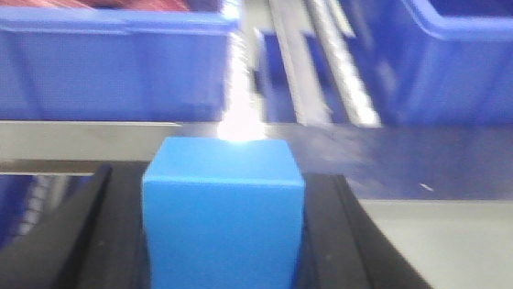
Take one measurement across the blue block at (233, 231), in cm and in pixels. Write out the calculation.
Actual span ≈ 3.4 cm
Endpoints: (145, 229), (300, 233)
Span in pixels = sqrt((300 - 145)^2 + (233 - 229)^2) = 155 px
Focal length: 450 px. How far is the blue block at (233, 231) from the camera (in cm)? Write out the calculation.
Depth = focal length * actual span / span in pixels = 450 * 3.4 / 155 = 9.9 cm
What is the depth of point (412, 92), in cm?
53.5
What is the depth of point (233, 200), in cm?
9.7
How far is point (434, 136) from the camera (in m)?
0.521
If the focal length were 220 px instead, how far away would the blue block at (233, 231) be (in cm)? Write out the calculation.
Depth = focal length * actual span / span in pixels = 220 * 3.4 / 155 = 4.8 cm
